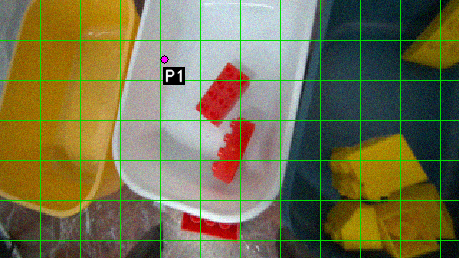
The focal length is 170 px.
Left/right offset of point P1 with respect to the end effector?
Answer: Approximately 6.2 centimetres left.
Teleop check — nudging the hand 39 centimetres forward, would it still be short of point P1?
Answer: No
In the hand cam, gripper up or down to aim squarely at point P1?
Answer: Up.
